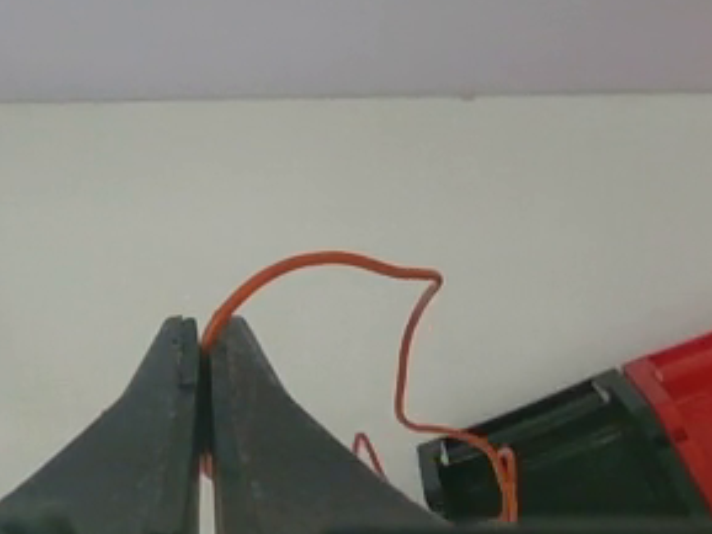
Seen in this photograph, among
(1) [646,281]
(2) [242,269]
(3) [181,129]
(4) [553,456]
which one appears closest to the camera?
(4) [553,456]

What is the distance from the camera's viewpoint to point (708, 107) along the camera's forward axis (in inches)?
25.17

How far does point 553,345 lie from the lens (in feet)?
1.978

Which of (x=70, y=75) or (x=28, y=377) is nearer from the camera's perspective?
(x=28, y=377)

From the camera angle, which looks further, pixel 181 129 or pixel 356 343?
pixel 181 129

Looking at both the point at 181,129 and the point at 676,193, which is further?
the point at 181,129

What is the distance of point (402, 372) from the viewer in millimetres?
612

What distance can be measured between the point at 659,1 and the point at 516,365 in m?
0.227

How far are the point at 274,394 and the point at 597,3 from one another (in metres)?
0.522

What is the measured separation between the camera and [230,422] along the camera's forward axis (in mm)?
102

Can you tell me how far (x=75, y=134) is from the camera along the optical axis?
0.770 m

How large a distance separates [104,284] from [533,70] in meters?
0.339

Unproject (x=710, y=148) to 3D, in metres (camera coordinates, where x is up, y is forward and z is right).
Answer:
(0.074, 0.629, 0.217)

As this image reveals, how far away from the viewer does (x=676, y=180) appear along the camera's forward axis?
626 mm

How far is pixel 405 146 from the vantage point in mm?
685

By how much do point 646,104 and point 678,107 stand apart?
0.019 meters

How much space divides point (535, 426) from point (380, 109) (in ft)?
0.869

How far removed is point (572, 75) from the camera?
649mm

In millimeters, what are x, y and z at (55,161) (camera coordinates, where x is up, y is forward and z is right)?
(87, 763, -247)

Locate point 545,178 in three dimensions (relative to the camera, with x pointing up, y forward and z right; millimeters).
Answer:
(58, 648, 121)

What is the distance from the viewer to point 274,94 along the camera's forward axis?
0.729m

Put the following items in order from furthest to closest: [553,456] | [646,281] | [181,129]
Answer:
[181,129] > [646,281] > [553,456]

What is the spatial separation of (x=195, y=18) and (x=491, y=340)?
0.292m
